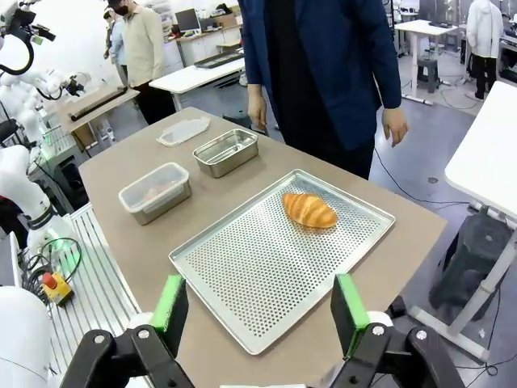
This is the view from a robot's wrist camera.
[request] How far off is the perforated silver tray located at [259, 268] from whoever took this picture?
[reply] 57.0 cm
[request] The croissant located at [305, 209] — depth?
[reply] 61.3 cm
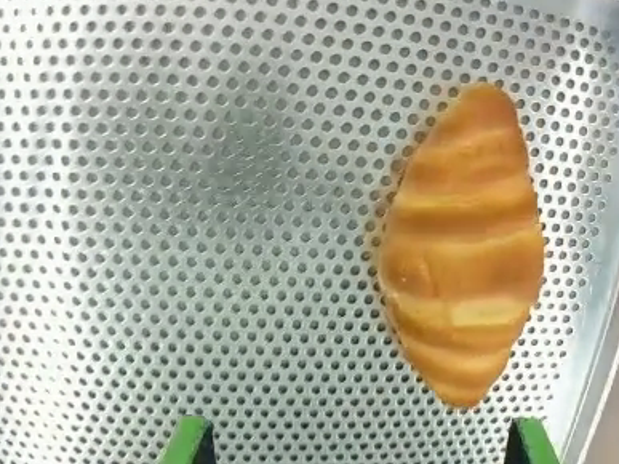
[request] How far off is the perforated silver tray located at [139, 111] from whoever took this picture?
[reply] 22.0 cm
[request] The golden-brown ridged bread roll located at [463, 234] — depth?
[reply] 22.0 cm
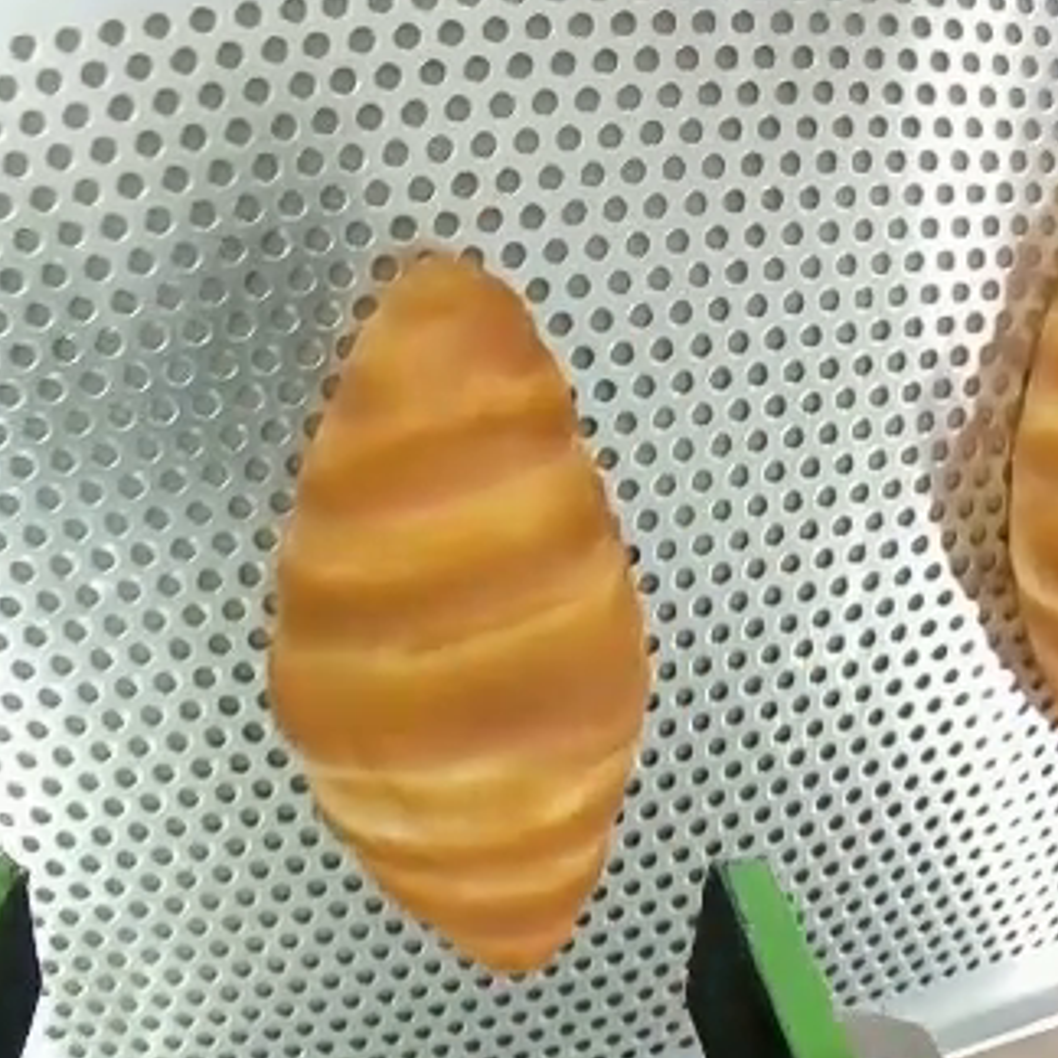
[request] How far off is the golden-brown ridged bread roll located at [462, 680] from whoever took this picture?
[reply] 19.4 cm
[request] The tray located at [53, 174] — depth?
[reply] 20.1 cm
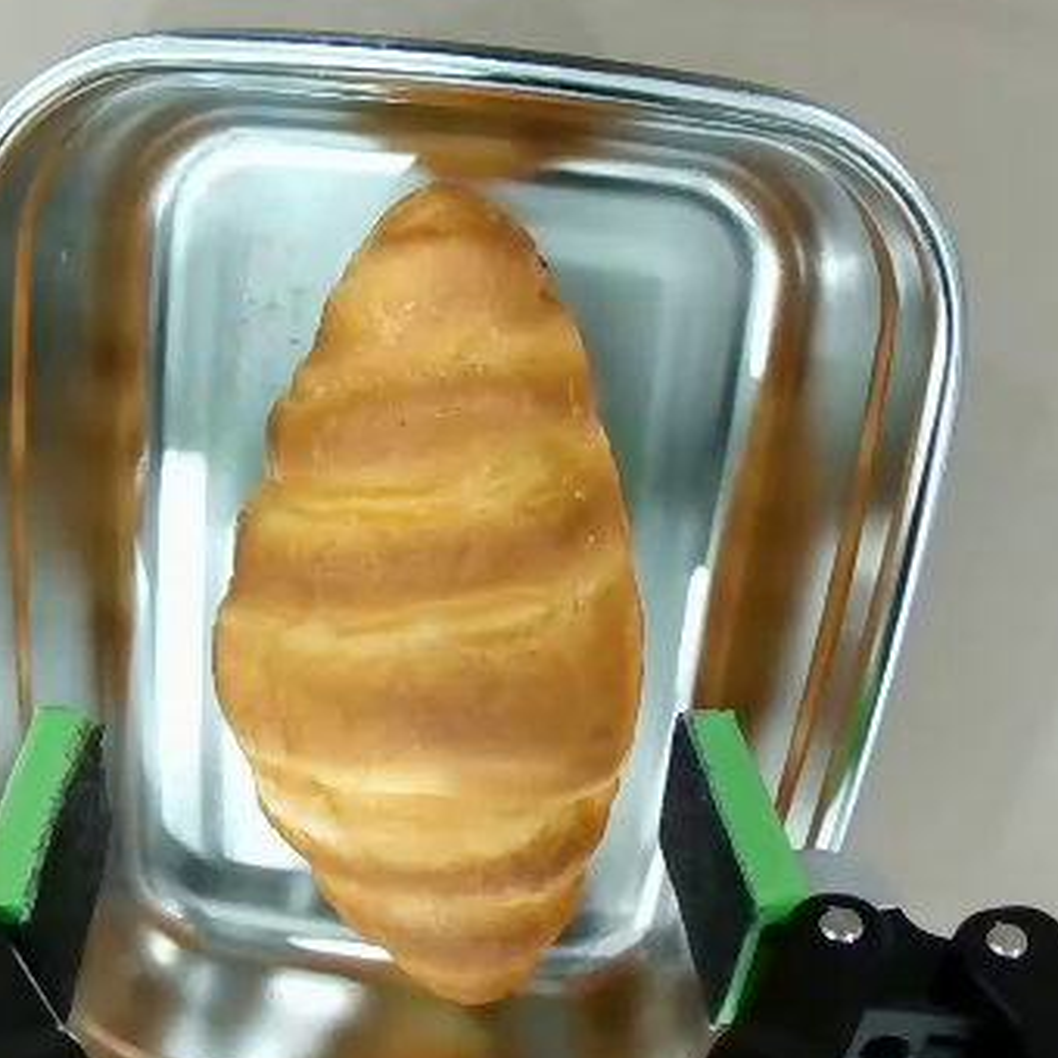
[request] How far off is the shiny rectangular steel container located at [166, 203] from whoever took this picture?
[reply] 17.8 cm
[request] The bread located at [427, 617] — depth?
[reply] 15.0 cm
